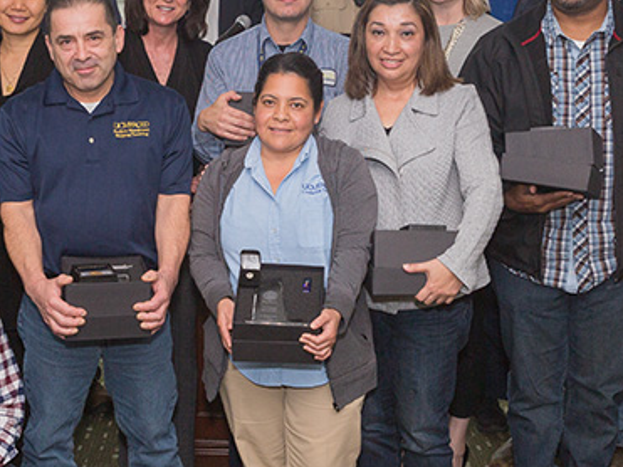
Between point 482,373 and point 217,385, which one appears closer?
point 217,385

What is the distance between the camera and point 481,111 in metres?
2.62

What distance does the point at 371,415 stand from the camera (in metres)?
2.77

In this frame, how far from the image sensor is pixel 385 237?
8.13 ft

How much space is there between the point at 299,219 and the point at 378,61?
1.49 feet

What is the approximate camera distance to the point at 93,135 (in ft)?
8.34

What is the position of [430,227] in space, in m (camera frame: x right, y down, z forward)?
(0.29, -0.01, 2.52)

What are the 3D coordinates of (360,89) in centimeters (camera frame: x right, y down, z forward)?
(12, -37, 263)

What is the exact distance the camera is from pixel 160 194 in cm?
265

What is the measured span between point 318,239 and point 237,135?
1.36 ft

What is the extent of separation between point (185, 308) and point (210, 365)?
54cm

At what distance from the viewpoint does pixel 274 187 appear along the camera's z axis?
2.46m

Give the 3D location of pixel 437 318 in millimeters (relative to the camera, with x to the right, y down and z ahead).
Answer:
(319, 218, 2643)

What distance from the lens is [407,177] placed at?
2.57 metres

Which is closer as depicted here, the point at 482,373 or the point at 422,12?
the point at 422,12

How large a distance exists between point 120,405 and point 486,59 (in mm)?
1374

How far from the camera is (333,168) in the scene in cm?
247

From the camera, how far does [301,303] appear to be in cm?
234

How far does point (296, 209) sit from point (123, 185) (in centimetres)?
46

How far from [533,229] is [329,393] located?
0.72 m

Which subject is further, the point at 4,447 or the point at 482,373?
the point at 482,373
